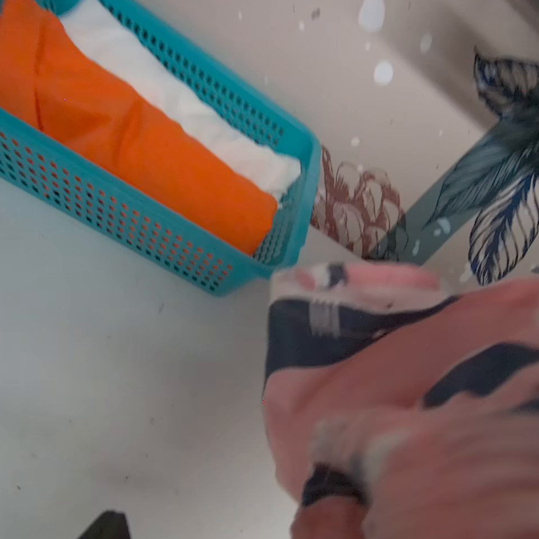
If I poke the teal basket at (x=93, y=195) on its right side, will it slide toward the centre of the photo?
no
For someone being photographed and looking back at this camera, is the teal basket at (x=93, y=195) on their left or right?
right
